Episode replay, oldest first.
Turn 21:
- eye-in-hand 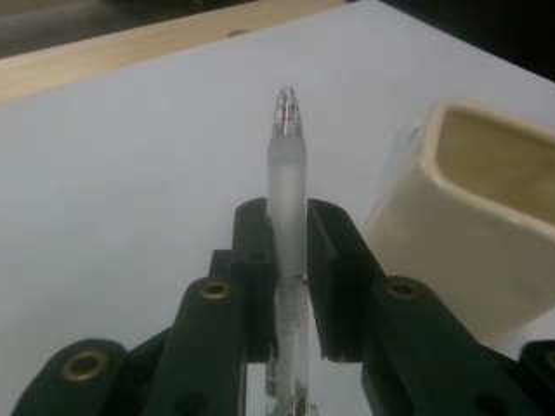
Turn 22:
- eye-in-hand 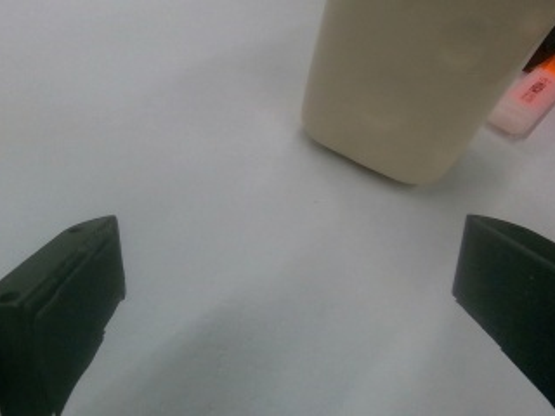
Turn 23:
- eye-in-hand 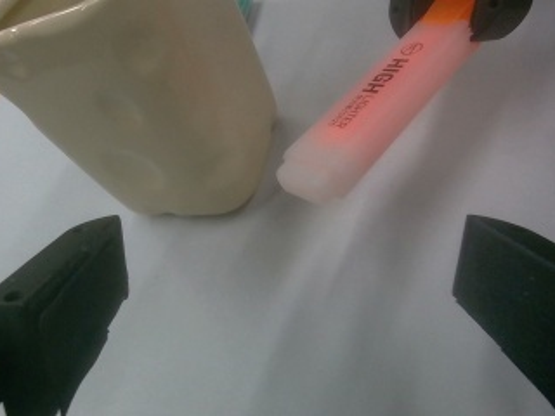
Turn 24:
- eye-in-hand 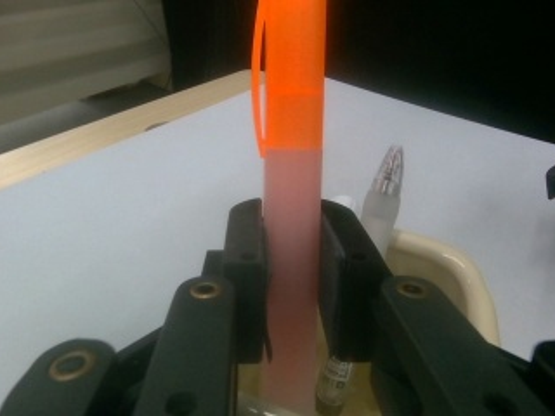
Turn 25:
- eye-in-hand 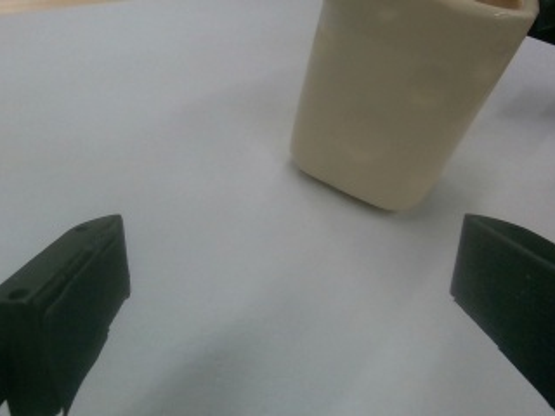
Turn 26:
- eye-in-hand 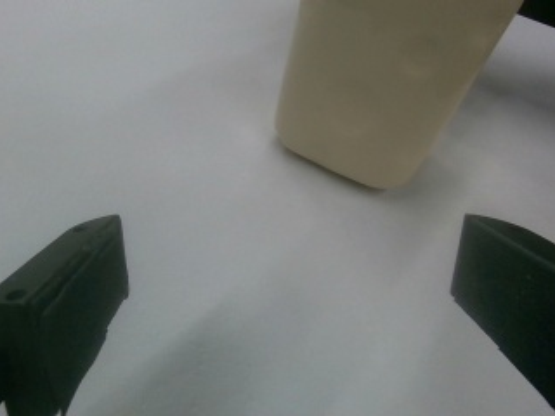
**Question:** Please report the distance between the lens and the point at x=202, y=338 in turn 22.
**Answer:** Measured from the camera, the point at x=202, y=338 in turn 22 is 13.2 centimeters away.

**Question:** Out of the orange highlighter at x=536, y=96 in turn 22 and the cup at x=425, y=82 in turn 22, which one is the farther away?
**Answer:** Depth comparison of the orange highlighter at x=536, y=96 in turn 22 and the cup at x=425, y=82 in turn 22: the farther is the orange highlighter.

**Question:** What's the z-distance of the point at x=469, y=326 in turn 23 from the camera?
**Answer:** Relative to the camera, the point at x=469, y=326 in turn 23 sits at a depth of 12.9 centimeters.

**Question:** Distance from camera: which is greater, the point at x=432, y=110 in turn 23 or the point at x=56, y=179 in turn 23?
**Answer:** As for the point at x=432, y=110 in turn 23 and the point at x=56, y=179 in turn 23, the farther away is the point at x=56, y=179 in turn 23.

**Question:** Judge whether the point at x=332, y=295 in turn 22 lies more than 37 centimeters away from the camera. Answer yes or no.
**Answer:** No.

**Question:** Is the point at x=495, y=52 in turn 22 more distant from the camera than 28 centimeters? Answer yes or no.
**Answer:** No.

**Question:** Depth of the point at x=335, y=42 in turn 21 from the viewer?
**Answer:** The camera's distance to the point at x=335, y=42 in turn 21 comes out to 46.5 centimeters.

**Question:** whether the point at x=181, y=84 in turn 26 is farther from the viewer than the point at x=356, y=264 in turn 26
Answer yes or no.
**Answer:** Yes.

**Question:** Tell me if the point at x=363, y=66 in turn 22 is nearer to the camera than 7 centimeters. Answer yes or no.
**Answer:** No.

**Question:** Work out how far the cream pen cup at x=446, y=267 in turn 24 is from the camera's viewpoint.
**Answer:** The cream pen cup at x=446, y=267 in turn 24 appears at a camera distance of 12.8 centimeters.

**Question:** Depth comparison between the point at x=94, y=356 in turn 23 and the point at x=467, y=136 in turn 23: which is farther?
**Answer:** Of the point at x=94, y=356 in turn 23 and the point at x=467, y=136 in turn 23, the one farther from the camera is the point at x=467, y=136 in turn 23.

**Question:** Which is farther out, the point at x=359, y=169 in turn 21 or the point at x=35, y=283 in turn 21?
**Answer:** Depth comparison of the point at x=359, y=169 in turn 21 and the point at x=35, y=283 in turn 21: the farther is the point at x=359, y=169 in turn 21.

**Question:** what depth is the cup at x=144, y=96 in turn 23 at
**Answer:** The camera is separated from the cup at x=144, y=96 in turn 23 by 12.0 centimeters.

